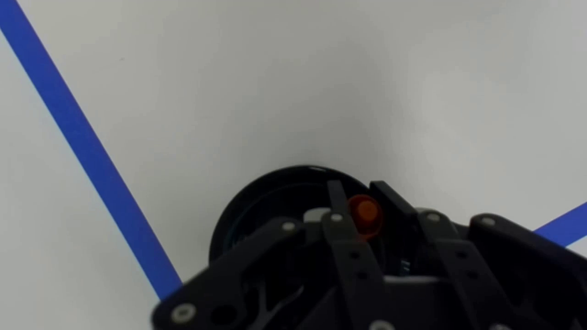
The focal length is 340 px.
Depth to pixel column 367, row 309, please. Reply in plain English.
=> The camera sees pixel column 367, row 309 at a depth of 7.5 cm.
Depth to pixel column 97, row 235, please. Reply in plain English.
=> The camera sees pixel column 97, row 235 at a depth of 27.2 cm.
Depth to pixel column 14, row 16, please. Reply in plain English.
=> The camera sees pixel column 14, row 16 at a depth of 26.4 cm.
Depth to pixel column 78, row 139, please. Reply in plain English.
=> The camera sees pixel column 78, row 139 at a depth of 26.8 cm.
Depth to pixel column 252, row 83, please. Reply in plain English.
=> The camera sees pixel column 252, row 83 at a depth of 25.9 cm.
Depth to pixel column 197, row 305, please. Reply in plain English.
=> The camera sees pixel column 197, row 305 at a depth of 8.4 cm.
